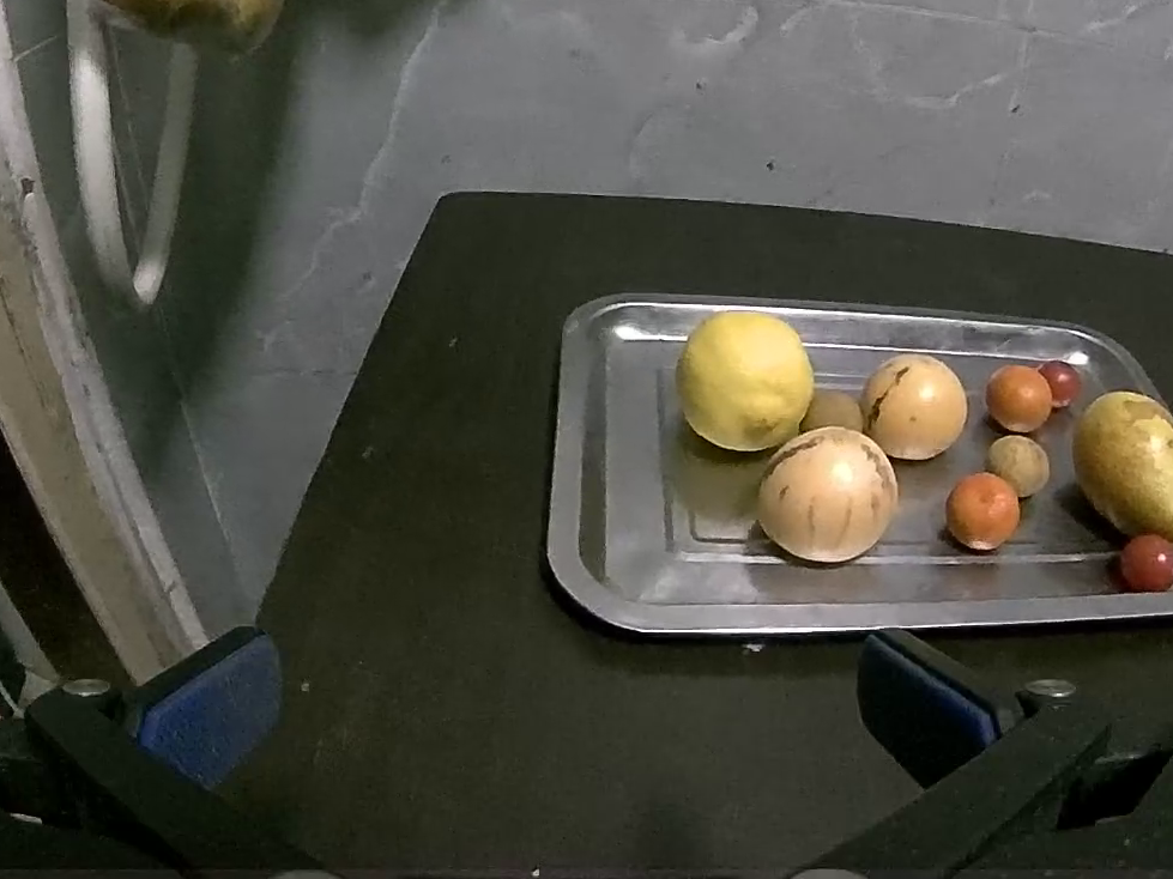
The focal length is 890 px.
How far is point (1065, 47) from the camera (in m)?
0.46
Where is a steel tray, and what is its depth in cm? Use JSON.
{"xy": [621, 551], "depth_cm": 30.8}
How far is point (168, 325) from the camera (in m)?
0.65
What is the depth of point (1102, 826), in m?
0.06
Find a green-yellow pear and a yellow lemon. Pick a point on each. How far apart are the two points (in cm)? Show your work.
Green-yellow pear: at (1134, 462), depth ≈ 29.2 cm
Yellow lemon: at (741, 382), depth ≈ 32.5 cm
Difference in the image plane ≈ 15.8 cm
Depth difference = 32.5 - 29.2 = 3.3 cm
Straight-line distance = √(difference in the image plane² + depth difference²) = √(15.8² + 3.3²) = 16.1 cm
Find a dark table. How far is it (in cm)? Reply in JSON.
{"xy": [437, 672], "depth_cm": 26.7}
